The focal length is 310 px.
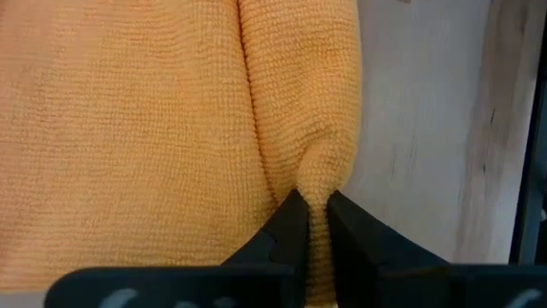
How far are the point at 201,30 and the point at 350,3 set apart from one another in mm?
53

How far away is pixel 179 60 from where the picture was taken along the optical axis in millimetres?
115

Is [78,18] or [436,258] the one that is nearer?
[436,258]

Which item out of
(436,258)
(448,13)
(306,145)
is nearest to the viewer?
(436,258)

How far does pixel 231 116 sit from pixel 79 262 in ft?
0.24

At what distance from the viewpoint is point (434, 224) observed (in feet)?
0.39

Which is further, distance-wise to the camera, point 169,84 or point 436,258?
point 169,84

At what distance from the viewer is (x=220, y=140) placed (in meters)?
0.11

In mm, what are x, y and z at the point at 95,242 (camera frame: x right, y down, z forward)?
(-61, 30, 108)

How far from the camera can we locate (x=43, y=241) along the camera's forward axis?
109mm

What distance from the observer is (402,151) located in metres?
0.12

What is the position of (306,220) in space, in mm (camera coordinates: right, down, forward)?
(9, 17, 81)

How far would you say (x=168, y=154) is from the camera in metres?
0.11

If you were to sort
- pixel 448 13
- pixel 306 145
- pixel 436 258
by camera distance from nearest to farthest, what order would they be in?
pixel 436 258
pixel 306 145
pixel 448 13

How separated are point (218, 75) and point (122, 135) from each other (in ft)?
0.14

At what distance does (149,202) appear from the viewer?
0.11 meters

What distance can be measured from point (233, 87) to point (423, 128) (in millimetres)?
76

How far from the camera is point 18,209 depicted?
0.370 ft

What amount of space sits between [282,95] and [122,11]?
72 millimetres

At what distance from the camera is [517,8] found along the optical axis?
0.401 feet

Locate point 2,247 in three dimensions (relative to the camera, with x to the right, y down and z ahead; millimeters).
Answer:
(-95, 32, 111)

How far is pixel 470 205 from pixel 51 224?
0.15 metres
